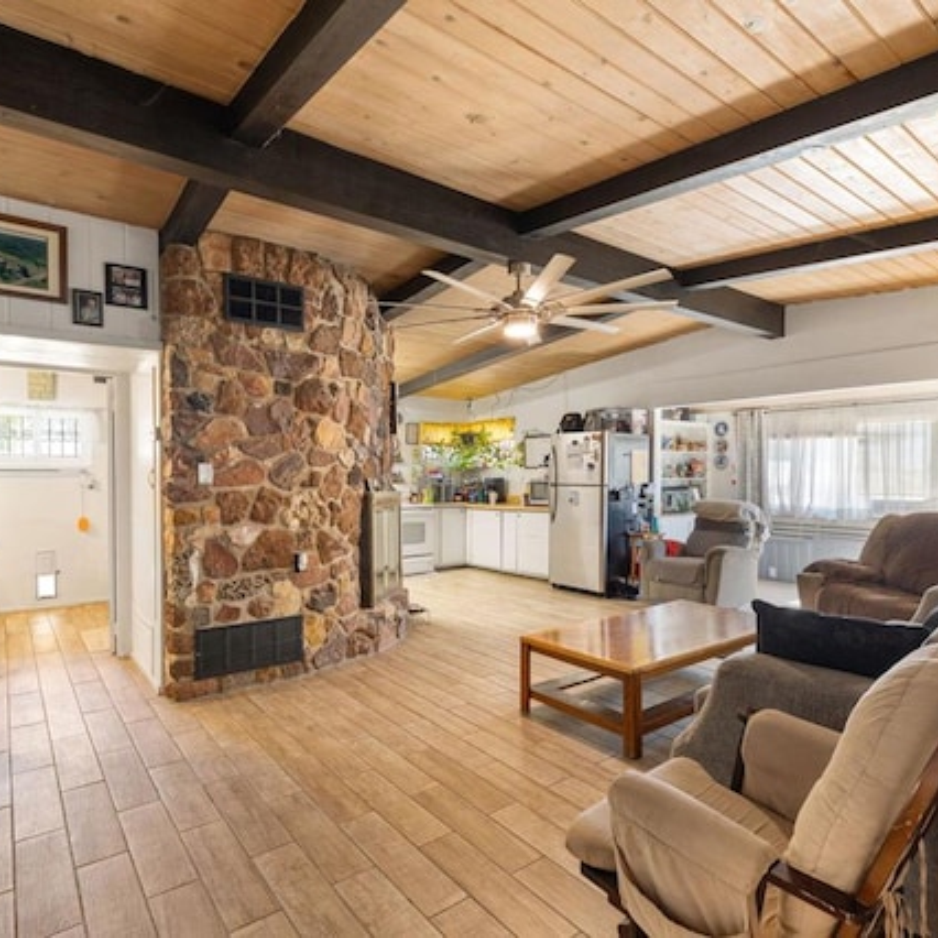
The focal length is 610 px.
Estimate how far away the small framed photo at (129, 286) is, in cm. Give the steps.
Edge pixels: (126, 264), (126, 308)
Actual span ≈ 24.6 cm
Span in pixels = 308 - 264 = 44 px
Distance from the camera = focal length × actual span / span in pixels = 610 × 24.6 / 44 = 341.0 cm
